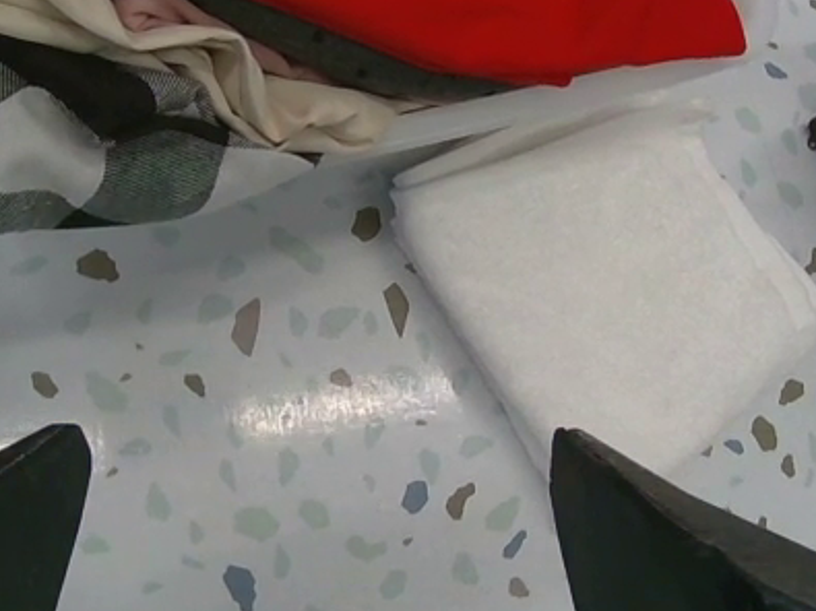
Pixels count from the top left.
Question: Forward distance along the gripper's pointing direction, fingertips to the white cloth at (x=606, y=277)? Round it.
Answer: 0.19 metres ahead.

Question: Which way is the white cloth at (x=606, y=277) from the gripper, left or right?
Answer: Going by the photo, right.

